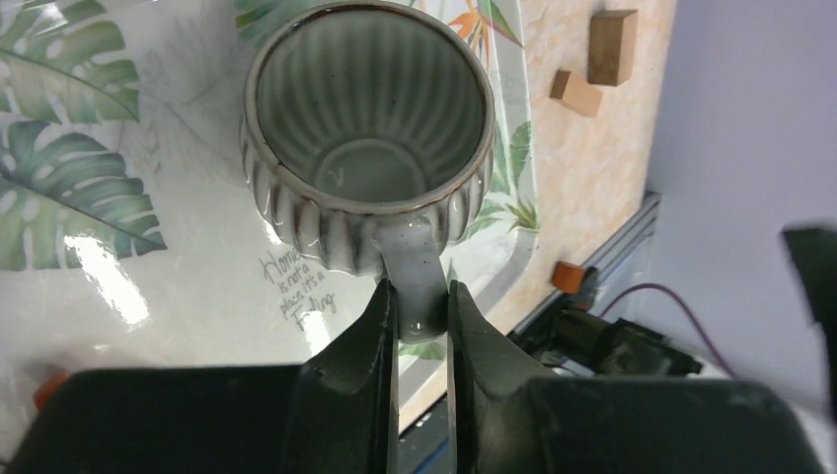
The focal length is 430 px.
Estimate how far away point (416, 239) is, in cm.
13.8
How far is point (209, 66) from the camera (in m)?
0.17
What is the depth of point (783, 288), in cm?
62.0
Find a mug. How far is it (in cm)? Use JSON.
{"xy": [367, 123], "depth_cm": 19.1}
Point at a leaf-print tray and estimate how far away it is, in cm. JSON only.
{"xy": [152, 278], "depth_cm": 18.4}
